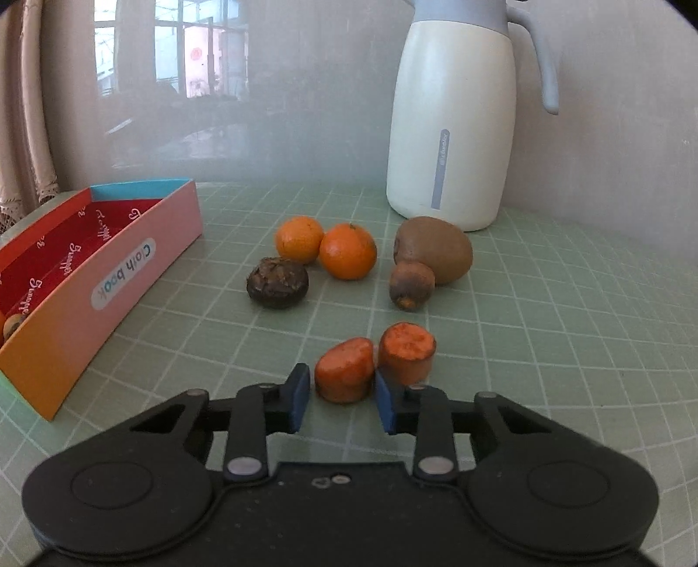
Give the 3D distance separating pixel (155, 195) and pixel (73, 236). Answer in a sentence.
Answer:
A string stretched from pixel (155, 195) to pixel (73, 236) would measure 122 mm.
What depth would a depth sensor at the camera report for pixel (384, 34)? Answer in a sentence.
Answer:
Pixel (384, 34) appears at a camera distance of 306 mm.
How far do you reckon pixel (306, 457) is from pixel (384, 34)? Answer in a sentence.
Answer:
From pixel (306, 457) to pixel (384, 34) it is 441 mm.
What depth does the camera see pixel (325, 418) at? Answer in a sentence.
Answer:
The depth of pixel (325, 418) is 154 mm.
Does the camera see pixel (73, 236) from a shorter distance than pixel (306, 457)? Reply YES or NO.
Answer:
NO.
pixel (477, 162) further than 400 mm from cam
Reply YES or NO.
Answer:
NO.
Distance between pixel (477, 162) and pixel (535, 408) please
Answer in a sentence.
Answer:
Pixel (477, 162) and pixel (535, 408) sit about 221 mm from each other.
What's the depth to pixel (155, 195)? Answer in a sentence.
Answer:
Along the camera's viewing axis, pixel (155, 195) is 288 mm out.
